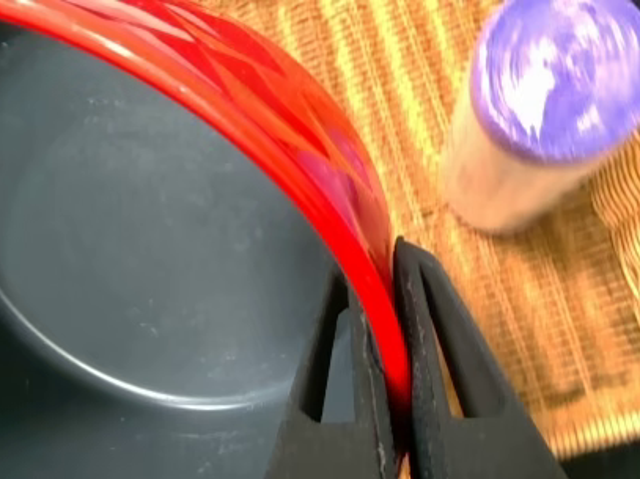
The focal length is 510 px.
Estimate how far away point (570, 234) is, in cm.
26.9
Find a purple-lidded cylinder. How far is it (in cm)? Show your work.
Pixel: (555, 101)
Edges: (478, 42), (601, 164)
Span in the image = sqrt((601 - 478)**2 + (164 - 42)**2) = 173 px
True span ~ 5.7 cm
Distance = focal length * true span / span in the image = 510 * 5.7 / 173 = 16.8 cm
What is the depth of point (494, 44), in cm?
16.7
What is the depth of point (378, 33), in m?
0.30
